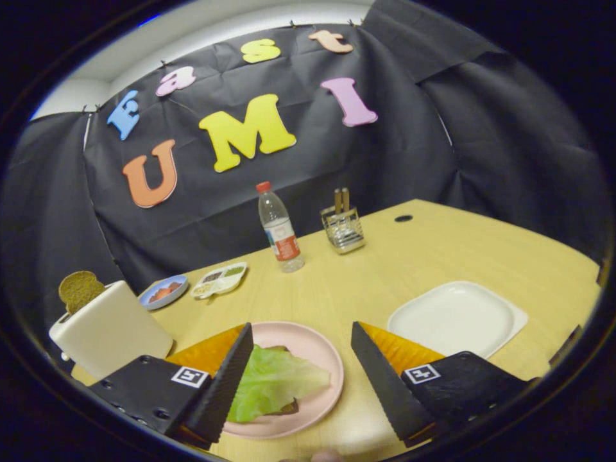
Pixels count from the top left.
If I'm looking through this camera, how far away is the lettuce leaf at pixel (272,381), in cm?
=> 14.8 centimeters
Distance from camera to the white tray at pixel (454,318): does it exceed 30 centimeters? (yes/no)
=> no
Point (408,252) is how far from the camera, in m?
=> 0.381 meters
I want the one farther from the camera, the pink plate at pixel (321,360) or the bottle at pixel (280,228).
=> the bottle
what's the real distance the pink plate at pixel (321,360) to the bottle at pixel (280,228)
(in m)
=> 0.321 meters
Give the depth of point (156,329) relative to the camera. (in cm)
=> 24.4 centimeters
